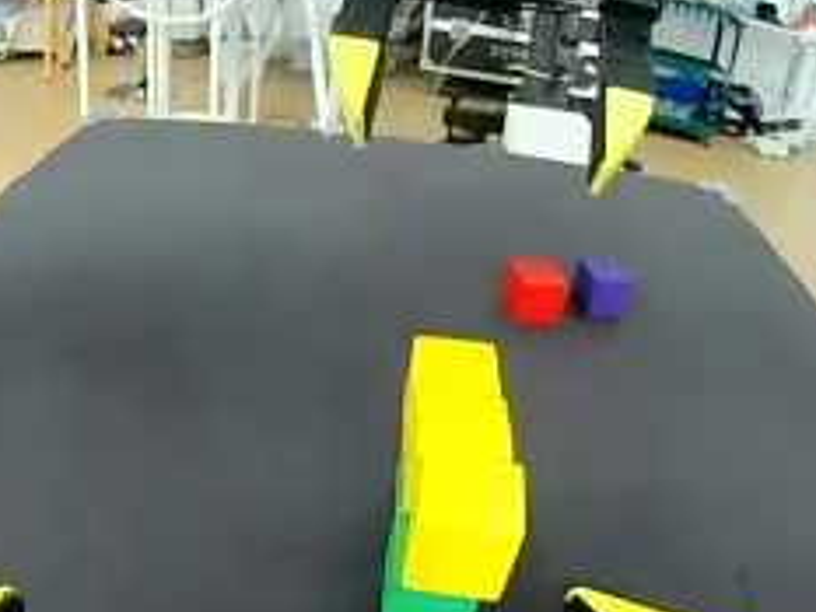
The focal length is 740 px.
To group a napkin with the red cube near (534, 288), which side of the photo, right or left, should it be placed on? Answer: right
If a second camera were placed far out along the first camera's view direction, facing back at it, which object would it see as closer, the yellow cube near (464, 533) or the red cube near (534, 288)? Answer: the red cube
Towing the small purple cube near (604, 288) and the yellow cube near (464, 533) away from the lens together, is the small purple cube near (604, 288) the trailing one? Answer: no
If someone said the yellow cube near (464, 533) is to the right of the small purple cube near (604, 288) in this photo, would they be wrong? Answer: yes
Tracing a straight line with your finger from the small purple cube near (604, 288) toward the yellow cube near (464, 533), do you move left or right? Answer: left
